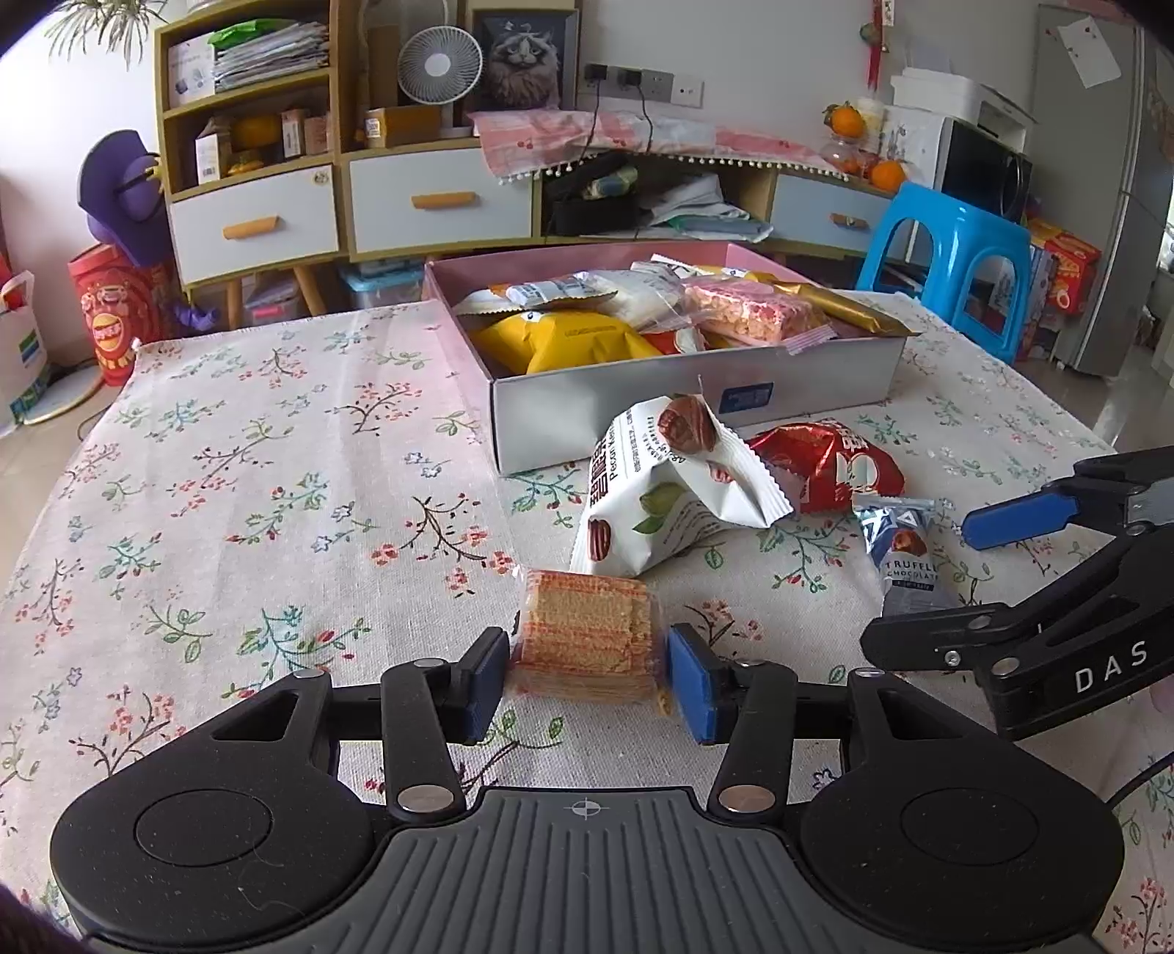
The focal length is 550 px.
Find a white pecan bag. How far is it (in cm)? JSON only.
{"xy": [674, 478], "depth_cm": 17.2}
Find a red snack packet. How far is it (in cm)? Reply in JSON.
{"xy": [821, 461], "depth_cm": 21.0}
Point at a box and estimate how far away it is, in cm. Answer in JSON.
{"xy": [548, 419], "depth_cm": 22.6}
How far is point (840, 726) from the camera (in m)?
0.09
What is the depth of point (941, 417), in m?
0.31
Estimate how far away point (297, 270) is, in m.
0.95
